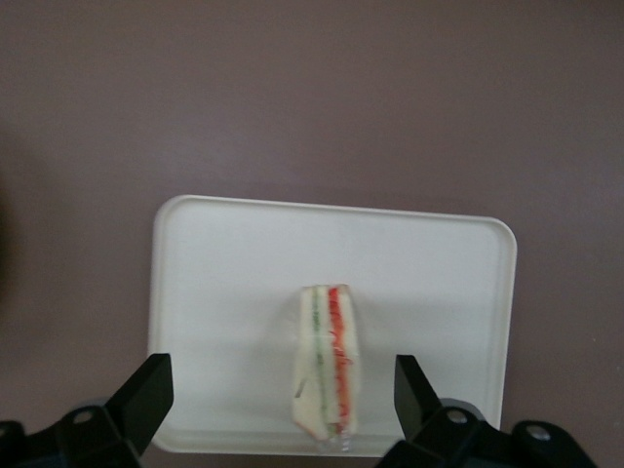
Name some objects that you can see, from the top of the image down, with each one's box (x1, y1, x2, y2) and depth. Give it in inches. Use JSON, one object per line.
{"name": "white plastic tray", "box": [149, 196, 516, 456], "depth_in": 15.5}
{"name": "wrapped sandwich", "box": [292, 285, 360, 450], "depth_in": 13.0}

